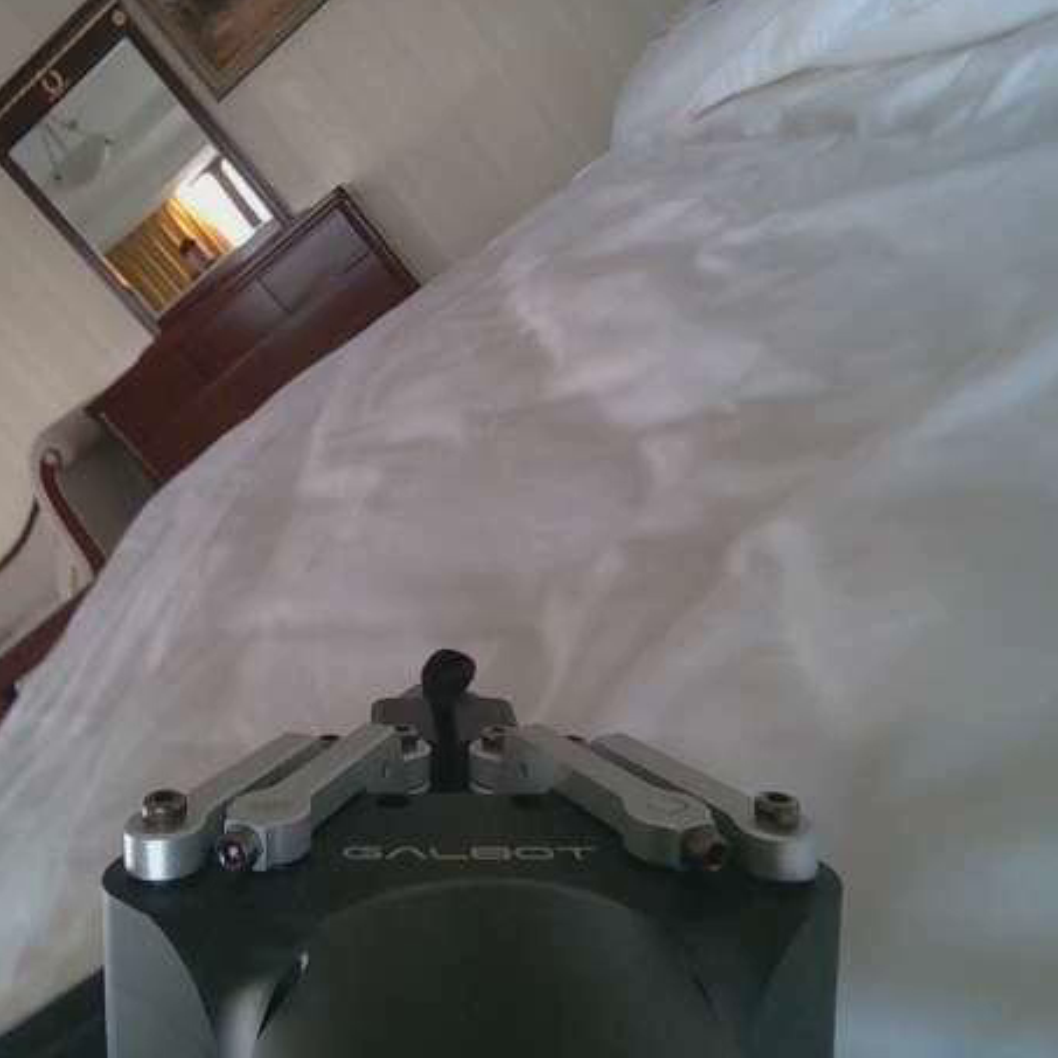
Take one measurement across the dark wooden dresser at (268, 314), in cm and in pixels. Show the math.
Real size: about 113.9 cm
Opposite edges: (115, 433), (378, 231)
Apparent size = sqrt((378 - 115)^2 + (433 - 231)^2) = 332 px
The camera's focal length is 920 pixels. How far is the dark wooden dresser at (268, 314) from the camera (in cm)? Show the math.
Distance = focal length * real size / apparent size = 920 * 113.9 / 332 = 315.6 cm
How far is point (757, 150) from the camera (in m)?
0.778
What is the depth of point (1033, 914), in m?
0.176
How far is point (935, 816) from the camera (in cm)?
20.5
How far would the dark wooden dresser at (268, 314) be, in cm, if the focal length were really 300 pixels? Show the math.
Distance = focal length * real size / apparent size = 300 * 113.9 / 332 = 102.9 cm
